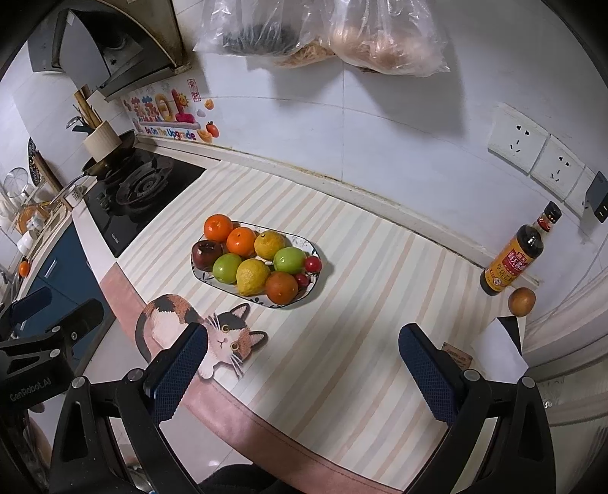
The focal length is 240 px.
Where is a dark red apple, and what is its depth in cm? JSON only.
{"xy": [205, 251], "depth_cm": 42.2}
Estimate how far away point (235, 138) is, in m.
0.605
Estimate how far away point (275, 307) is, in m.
0.390
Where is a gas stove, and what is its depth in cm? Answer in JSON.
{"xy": [123, 201], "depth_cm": 60.4}
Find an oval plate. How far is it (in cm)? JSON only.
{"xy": [294, 241], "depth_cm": 47.1}
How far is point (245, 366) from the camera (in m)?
0.365
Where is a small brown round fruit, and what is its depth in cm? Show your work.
Position in the image: (281, 285)
Edges: (267, 278), (294, 296)
Size in the image = sqrt((294 - 267)**2 + (296 - 278)**2) = 32 px
Actual size ~ 5.3 cm
Distance = focal length * actual size / size in the image = 240 * 5.3 / 32 = 39.8 cm
